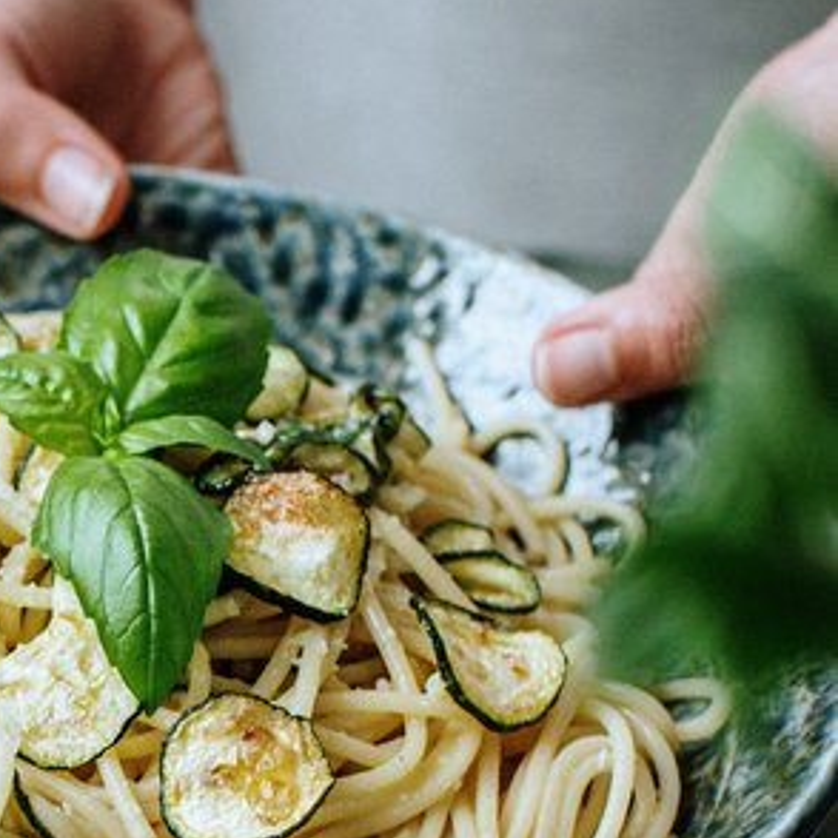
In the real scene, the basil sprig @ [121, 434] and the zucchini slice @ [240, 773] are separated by 7.2 cm, point to point.
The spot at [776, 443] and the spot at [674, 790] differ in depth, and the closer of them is the spot at [776, 443].
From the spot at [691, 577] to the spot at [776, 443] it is 1.8 cm.
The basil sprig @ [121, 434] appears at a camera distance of 75.1 cm.
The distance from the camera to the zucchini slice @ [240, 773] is 72.8 cm.
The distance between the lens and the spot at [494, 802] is 77.5 cm.
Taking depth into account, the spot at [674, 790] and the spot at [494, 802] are 3.5 cm apart.
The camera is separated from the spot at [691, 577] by 43.3 cm.
